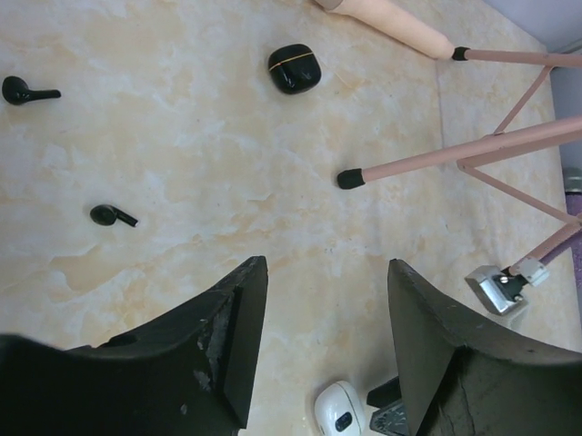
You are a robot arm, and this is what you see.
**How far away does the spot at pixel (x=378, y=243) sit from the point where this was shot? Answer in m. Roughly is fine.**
It's roughly 0.43 meters from the lens.

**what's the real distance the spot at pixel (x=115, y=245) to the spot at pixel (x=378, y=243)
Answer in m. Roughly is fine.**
About 0.26 meters.

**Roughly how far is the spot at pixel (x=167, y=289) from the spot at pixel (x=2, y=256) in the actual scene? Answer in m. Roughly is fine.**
0.10 meters

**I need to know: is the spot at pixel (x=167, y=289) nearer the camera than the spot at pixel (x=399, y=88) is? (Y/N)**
Y.

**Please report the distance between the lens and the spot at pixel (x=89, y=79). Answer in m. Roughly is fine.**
I'd estimate 0.30 meters.

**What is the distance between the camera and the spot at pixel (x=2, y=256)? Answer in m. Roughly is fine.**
0.26 meters or so.

